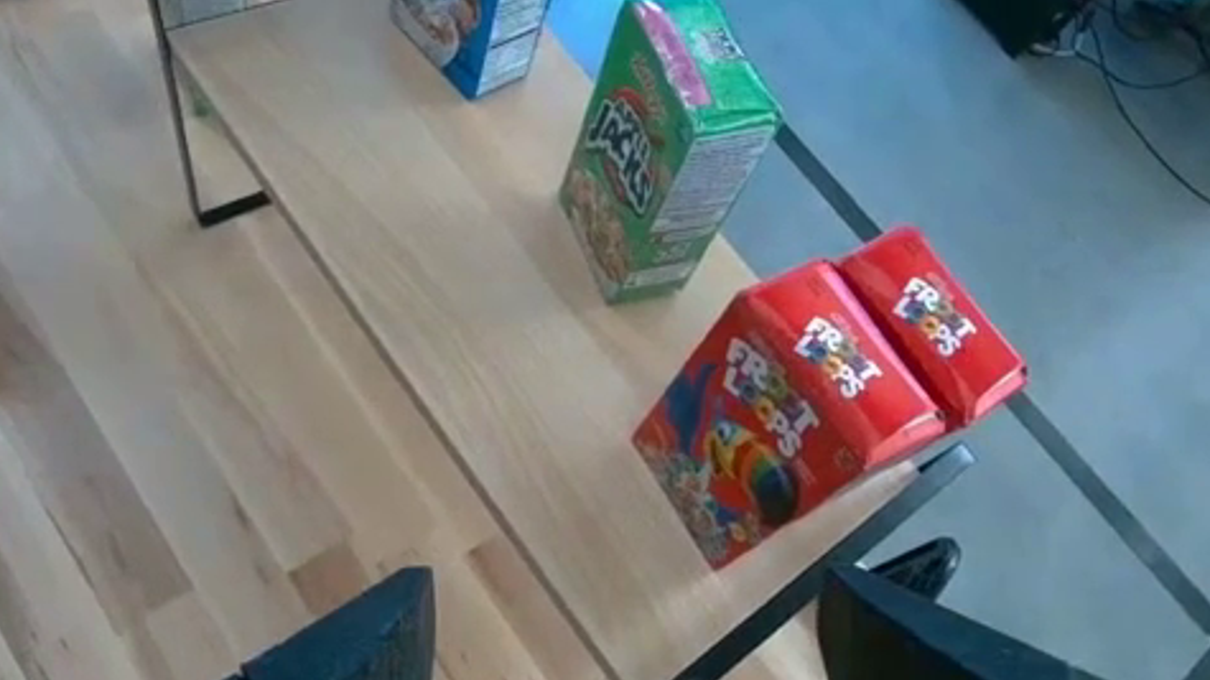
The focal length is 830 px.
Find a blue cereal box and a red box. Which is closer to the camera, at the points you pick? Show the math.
Blue cereal box: pixel (467, 49), depth: about 42.3 cm
Red box: pixel (793, 406), depth: about 28.5 cm
Compare the depths: 28.5 < 42.3
Closer to the camera: red box
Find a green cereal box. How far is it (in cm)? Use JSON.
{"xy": [681, 123], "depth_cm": 31.7}
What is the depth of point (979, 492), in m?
1.758
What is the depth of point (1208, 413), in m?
2.045
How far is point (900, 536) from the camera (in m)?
1.666
